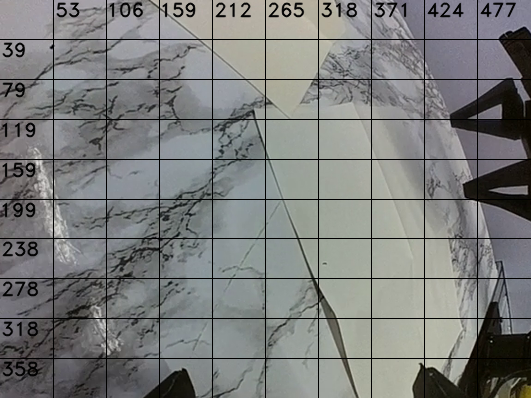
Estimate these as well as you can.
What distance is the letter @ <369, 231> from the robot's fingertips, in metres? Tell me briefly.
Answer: 0.142 meters.
